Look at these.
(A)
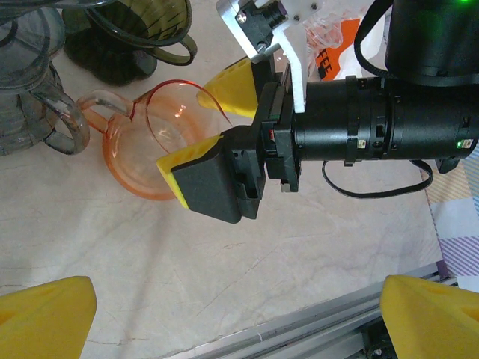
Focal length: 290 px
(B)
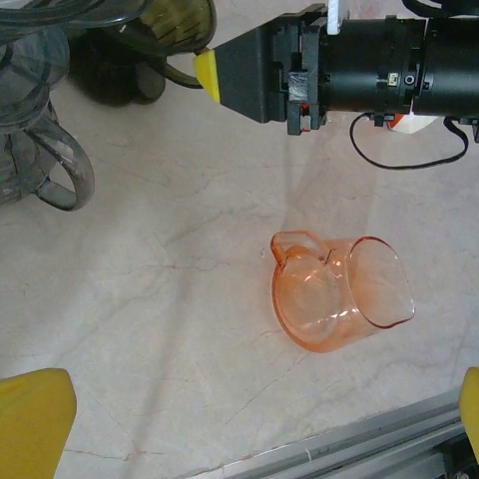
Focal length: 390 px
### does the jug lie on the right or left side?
right

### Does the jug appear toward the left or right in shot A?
left

